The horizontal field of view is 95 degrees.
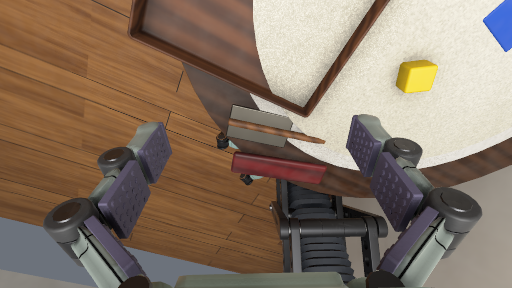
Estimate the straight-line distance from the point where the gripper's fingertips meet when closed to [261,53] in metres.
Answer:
0.297

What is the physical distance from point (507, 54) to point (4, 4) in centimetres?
173.0

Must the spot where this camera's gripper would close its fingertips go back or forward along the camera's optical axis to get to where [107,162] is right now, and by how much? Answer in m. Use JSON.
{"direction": "back", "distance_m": 0.036}

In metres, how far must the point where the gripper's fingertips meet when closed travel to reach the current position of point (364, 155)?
0.059

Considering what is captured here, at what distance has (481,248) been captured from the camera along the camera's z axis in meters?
0.816

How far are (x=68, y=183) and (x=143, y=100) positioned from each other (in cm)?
95.8

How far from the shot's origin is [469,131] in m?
0.489

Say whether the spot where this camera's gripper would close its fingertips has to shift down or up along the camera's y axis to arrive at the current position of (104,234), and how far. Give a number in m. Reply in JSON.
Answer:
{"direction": "down", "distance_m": 0.035}

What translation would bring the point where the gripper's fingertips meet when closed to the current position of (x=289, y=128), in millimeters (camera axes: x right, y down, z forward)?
(68, -26, 349)

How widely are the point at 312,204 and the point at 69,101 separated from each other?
4.605ft

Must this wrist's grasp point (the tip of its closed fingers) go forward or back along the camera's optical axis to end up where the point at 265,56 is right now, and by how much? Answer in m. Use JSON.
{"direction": "forward", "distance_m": 0.261}

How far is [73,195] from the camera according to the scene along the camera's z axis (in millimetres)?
1753

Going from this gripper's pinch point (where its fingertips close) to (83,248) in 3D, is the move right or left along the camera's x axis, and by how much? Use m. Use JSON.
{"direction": "left", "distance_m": 0.058}

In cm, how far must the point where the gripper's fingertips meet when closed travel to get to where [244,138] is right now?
36.1

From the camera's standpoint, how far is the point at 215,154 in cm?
153.2

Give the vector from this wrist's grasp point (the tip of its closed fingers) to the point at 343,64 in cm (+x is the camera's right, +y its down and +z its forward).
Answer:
(13.8, -12.0, 23.5)

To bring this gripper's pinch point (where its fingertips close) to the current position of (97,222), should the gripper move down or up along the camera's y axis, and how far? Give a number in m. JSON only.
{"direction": "down", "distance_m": 0.032}

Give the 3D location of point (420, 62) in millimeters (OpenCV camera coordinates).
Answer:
(276, -137, 396)

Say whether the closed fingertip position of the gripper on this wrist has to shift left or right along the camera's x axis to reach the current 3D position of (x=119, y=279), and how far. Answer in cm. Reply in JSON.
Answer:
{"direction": "left", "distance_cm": 4.0}

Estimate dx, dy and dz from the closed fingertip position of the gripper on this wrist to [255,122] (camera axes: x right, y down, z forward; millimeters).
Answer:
(-2, -38, 340)
